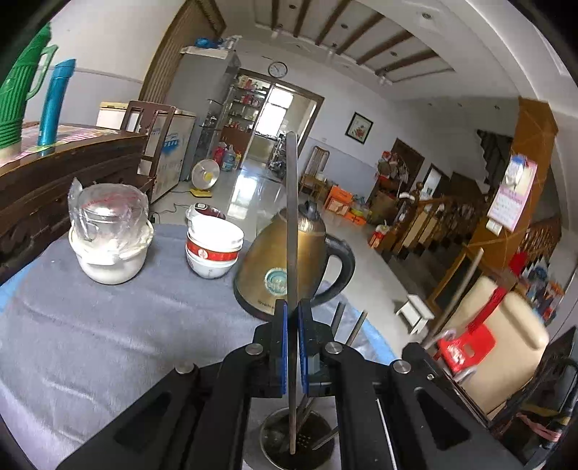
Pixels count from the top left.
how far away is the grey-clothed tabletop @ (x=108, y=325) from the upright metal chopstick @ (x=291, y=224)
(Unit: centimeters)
About 34 centimeters
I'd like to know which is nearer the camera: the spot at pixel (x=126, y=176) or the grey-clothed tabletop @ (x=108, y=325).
The grey-clothed tabletop @ (x=108, y=325)
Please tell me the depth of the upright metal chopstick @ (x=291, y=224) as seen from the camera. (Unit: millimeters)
About 127 millimeters
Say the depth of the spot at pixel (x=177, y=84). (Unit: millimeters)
About 1847 millimeters
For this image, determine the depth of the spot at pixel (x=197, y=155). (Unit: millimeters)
About 2515 millimeters
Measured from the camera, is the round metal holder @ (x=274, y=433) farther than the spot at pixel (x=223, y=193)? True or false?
False
